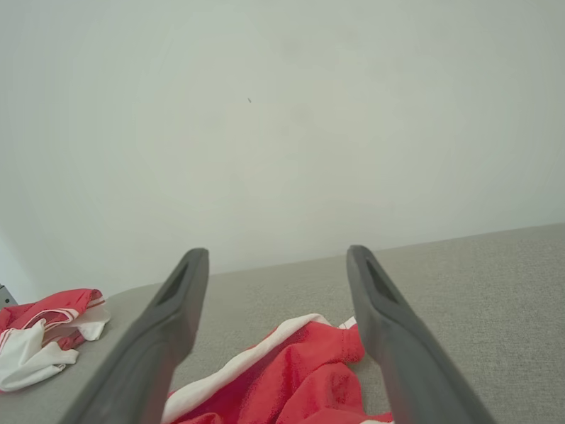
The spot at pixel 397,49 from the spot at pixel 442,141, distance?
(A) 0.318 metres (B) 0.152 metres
(B) 0.152 metres
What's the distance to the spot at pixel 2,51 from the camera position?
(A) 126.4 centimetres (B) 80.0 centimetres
(B) 80.0 centimetres
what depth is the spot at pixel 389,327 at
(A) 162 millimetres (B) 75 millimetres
(B) 75 millimetres
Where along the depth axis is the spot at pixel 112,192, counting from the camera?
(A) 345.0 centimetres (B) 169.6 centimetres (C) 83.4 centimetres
(C) 83.4 centimetres
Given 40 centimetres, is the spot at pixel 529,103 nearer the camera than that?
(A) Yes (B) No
(B) No
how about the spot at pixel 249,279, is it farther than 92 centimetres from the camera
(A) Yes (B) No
(B) No
